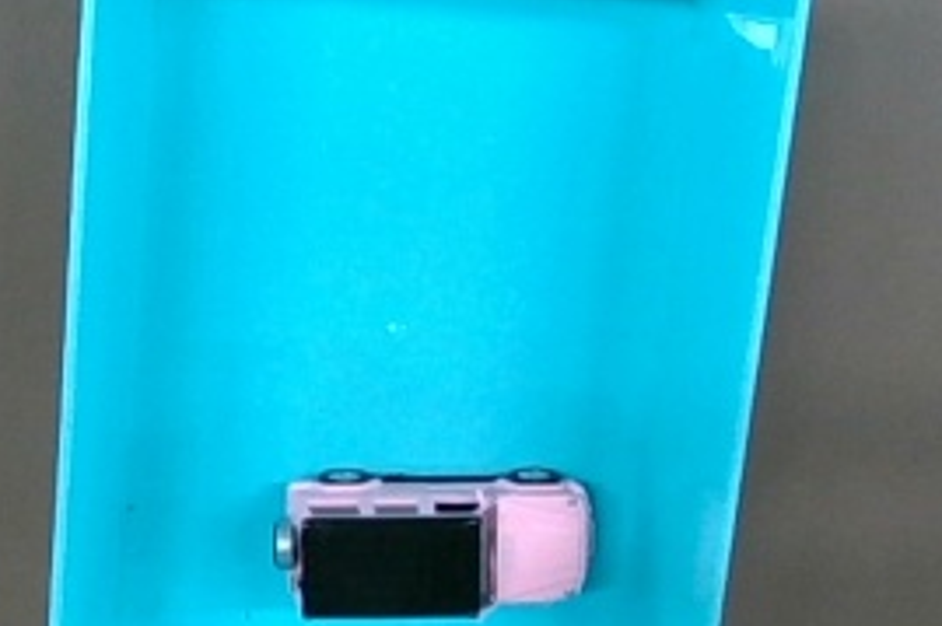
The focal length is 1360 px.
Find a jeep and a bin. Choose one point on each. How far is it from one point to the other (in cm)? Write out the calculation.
Jeep: at (432, 547), depth: about 51.8 cm
Bin: at (404, 222), depth: about 54.7 cm
Offset in the image plane: about 12.7 cm
Depth offset = 54.7 - 51.8 = 2.9 cm
Straight-line distance = sqrt(offset in the image plane^2 + depth offset^2) = sqrt(12.7^2 + 2.9^2) = 13.0 cm
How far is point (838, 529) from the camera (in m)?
0.57
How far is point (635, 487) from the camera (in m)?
0.54
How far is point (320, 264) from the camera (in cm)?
54.9
